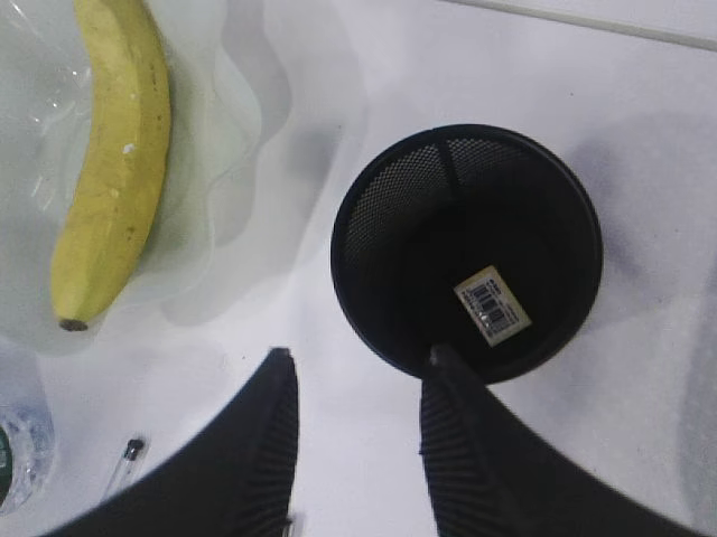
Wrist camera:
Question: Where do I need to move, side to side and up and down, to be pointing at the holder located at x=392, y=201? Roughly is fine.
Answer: 16 mm right, then 1 mm up.

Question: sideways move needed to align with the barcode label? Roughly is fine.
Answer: 65 mm right.

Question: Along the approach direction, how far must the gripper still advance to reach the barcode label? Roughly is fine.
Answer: About 120 mm.

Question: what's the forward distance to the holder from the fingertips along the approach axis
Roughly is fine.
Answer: About 101 mm.

